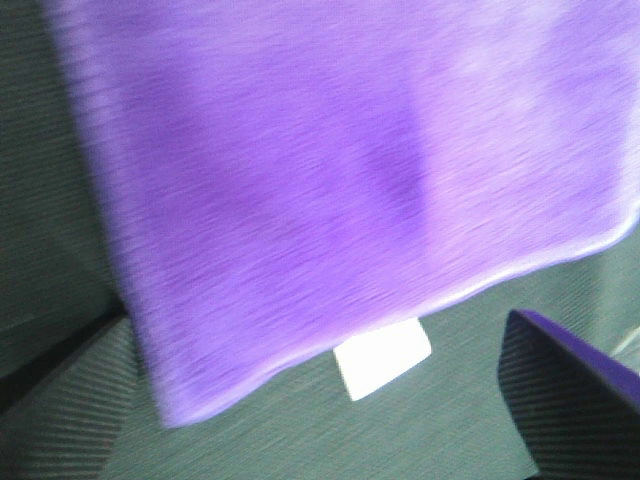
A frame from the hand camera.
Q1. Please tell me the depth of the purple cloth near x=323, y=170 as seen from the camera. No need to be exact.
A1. 13 centimeters

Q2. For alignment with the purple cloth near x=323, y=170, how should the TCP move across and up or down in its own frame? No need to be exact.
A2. 0 centimeters right; 4 centimeters up

